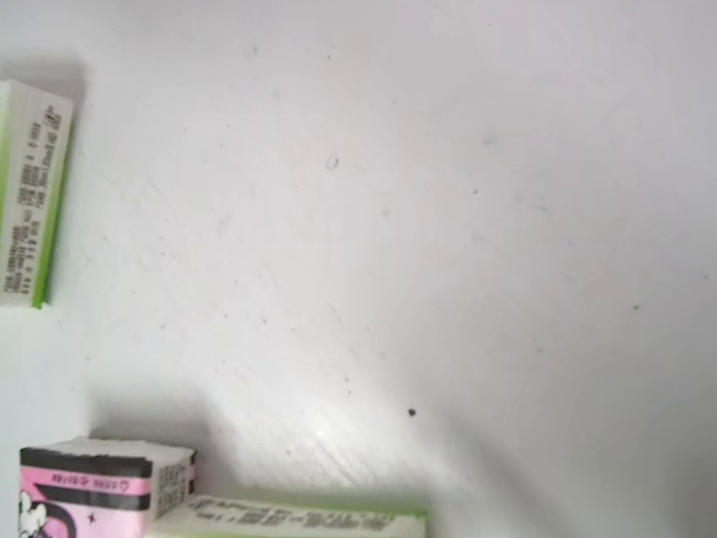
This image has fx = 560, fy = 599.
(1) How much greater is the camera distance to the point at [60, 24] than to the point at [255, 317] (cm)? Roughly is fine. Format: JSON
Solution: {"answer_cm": 5}
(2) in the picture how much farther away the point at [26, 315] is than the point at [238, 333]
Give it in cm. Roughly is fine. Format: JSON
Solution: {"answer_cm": 4}
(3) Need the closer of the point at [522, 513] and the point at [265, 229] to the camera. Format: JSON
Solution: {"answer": "point at [522, 513]"}
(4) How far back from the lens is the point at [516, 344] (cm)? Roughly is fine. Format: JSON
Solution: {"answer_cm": 14}
